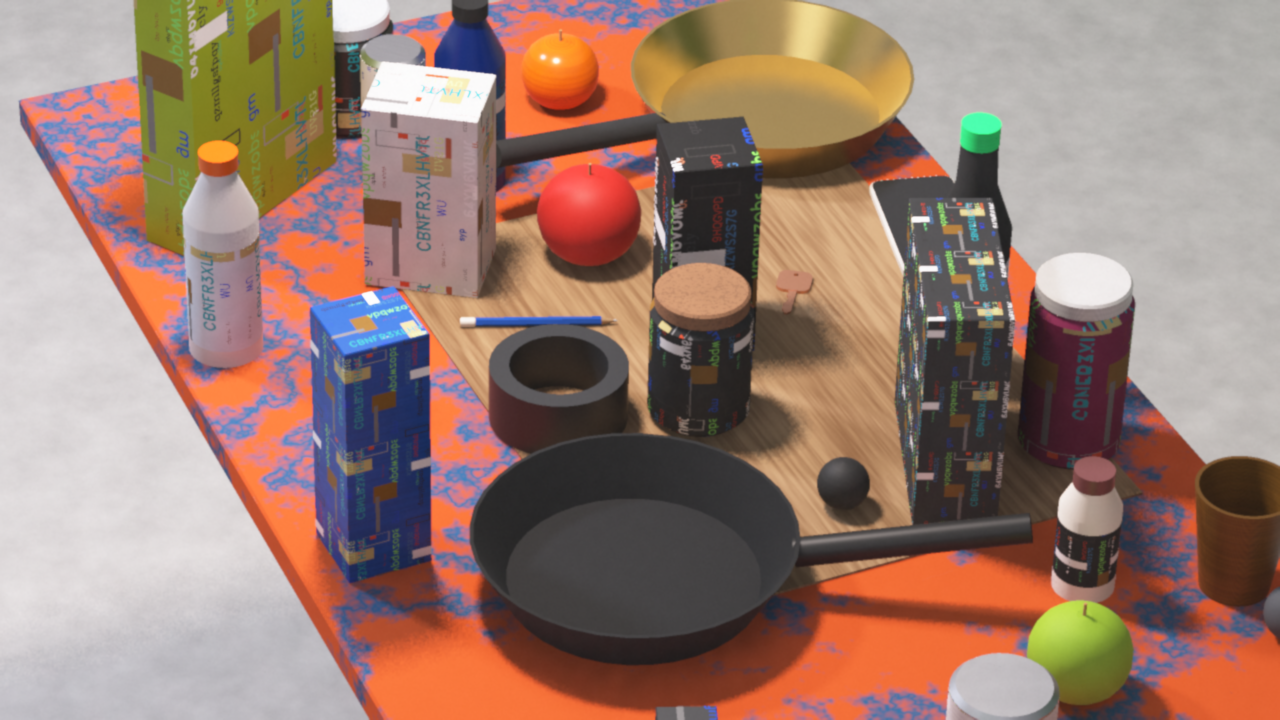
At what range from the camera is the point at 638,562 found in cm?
311.8

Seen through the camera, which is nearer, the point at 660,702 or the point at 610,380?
the point at 660,702

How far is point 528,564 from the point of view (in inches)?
122.58

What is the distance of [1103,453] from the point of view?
3.22m

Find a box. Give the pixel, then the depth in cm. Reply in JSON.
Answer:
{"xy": [371, 433], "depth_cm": 303.0}

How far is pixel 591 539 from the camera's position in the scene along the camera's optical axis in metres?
3.14

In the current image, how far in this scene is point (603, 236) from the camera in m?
3.39

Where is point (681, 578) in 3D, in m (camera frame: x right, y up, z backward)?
(0.030, -0.159, -3.104)

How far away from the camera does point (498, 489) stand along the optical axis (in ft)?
10.26

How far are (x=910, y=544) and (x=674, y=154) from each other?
1.256 ft

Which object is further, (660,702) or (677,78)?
(677,78)

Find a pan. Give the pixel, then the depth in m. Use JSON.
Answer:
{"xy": [664, 545], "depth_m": 3.135}

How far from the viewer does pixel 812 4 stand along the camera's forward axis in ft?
12.09

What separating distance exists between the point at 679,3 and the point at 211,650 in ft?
3.30

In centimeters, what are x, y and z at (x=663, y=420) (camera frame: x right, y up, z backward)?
(1.8, -4.6, -324.8)

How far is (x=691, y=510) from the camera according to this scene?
10.400 ft

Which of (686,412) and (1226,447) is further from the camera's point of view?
(1226,447)

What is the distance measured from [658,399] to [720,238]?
5.36 inches

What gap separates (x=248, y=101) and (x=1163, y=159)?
2.04 m
